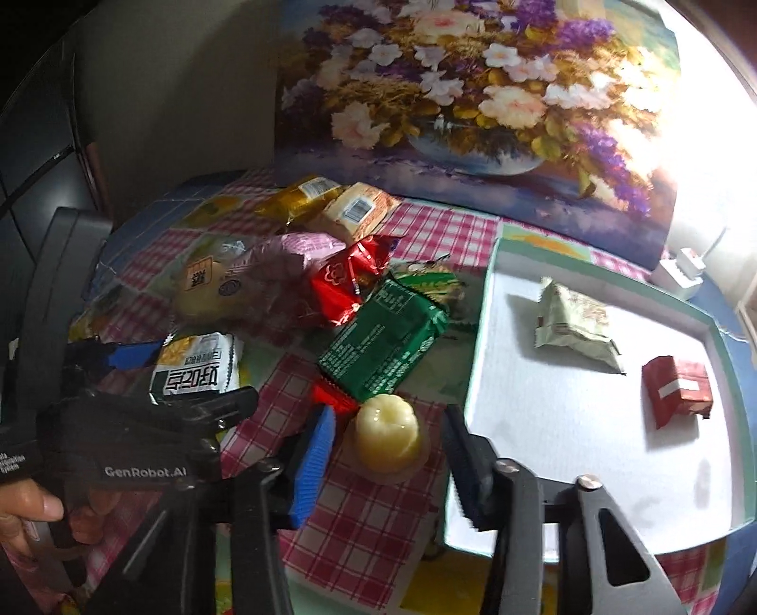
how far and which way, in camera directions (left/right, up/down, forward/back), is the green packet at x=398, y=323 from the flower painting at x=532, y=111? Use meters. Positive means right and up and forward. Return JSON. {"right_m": -0.166, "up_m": -0.253, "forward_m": -0.069}
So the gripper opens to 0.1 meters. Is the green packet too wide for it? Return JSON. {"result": false}
